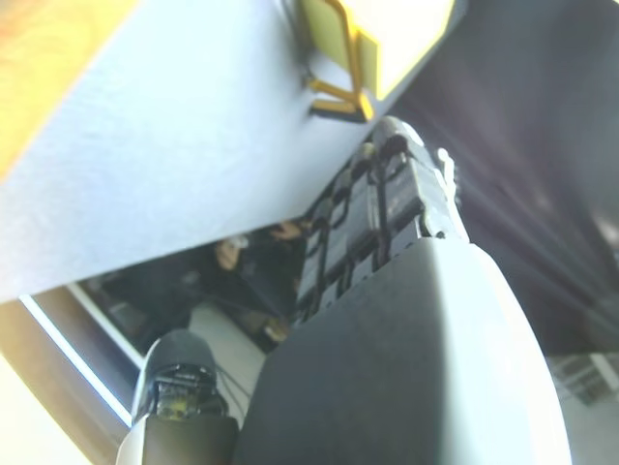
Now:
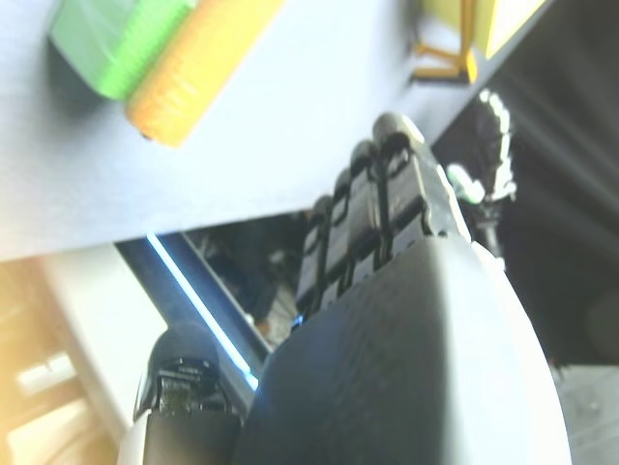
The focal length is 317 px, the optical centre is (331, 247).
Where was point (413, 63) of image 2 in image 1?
[310, 96]
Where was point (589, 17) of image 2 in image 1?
[476, 52]
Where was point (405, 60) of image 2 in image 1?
[301, 93]
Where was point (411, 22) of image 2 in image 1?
[302, 58]
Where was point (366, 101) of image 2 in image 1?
[261, 135]
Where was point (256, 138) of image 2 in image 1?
[123, 185]
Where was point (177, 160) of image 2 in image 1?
[7, 226]
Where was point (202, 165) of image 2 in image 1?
[48, 225]
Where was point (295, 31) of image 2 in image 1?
[154, 71]
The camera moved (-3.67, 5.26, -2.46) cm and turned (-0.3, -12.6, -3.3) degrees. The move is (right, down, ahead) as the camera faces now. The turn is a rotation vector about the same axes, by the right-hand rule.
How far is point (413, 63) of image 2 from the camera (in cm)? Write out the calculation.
In image 1: (310, 96)
Lens distortion: small
With the camera's turn undone = (310, 96) rotated by (0.3, 12.6, 3.3) degrees = (389, 93)
Disparity in y = 93 - 63 = 30 px
Pixels from centre = 93 - 247 = -154 px
Depth = (focal length * move down - pixels from centre * move ahead) / disparity = (317 * 5.26 - (-154) * (-2.46)) / 30 = (1667.42 - 378.84) / 30 = 1288.58 / 30 = 43.0 cm
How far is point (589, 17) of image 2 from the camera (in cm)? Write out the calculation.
In image 1: (476, 52)
Lens distortion: too large to triangulate
Estimated depth ~ 54.4 cm
